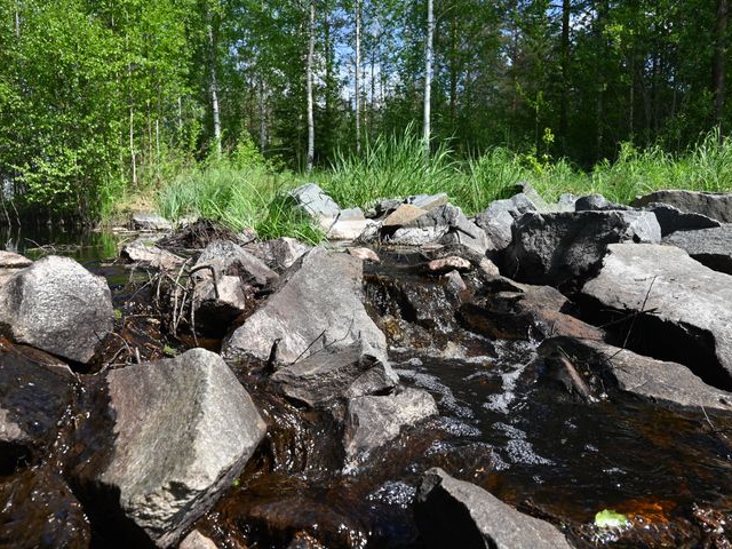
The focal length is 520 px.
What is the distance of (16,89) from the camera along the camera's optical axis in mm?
11253

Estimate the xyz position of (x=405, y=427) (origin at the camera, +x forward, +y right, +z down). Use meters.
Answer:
(2.44, 0.18, 0.71)

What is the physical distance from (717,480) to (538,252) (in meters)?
3.06

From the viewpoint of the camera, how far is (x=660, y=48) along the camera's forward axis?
14.1 m

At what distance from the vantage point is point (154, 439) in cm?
183

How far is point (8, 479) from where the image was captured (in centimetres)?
185

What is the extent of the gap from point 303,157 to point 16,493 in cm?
2057

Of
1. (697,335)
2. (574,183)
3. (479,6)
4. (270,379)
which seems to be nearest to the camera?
(270,379)

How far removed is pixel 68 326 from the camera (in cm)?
256

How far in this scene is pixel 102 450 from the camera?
190 cm

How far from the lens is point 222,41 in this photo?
21.1 meters

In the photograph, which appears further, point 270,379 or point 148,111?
point 148,111

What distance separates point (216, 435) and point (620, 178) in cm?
900

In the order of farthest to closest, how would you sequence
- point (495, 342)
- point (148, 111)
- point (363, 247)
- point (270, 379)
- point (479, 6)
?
point (479, 6) > point (148, 111) > point (363, 247) > point (495, 342) > point (270, 379)

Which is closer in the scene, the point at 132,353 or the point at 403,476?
the point at 403,476

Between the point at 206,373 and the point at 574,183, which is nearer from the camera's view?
the point at 206,373

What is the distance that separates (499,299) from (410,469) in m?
2.50

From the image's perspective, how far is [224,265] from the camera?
13.4ft

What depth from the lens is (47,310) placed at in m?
2.52

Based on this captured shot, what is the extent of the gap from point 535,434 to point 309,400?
1149mm

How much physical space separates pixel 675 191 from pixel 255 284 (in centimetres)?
494

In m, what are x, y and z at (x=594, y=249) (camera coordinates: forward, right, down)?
(4.73, 2.05, -0.22)

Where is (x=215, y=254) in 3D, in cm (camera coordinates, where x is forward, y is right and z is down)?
(428, -124, -16)
